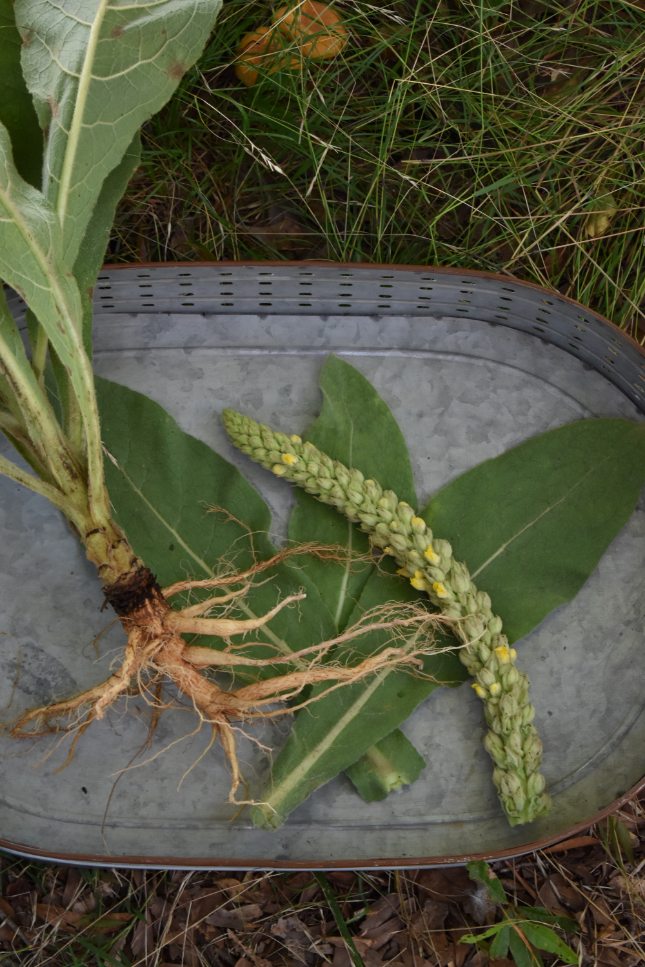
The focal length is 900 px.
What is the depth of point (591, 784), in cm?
53.0
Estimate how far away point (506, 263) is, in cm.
59.1
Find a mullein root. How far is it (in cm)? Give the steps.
Pixel: (191, 661)
Edges: (13, 722), (431, 632)
Apparent size = √((431 - 13)² + (722 - 632)²) = 428 px
Real size ≈ 24.0 cm
Distance from the camera = focal length · real size / apparent size = 900 · 24.0 / 428 = 50.5 cm
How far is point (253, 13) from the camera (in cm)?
58.5
